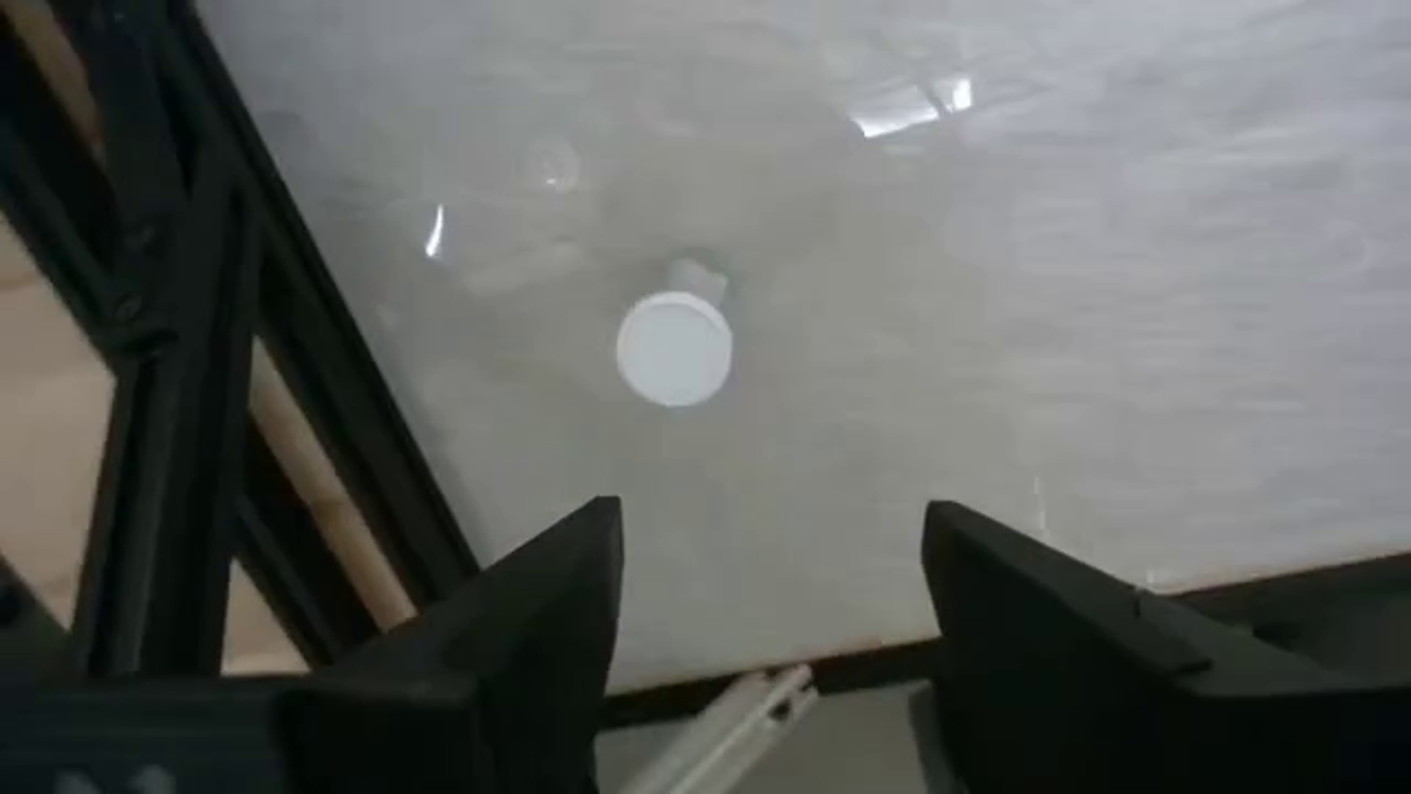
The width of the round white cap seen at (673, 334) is 2.7 centimeters.
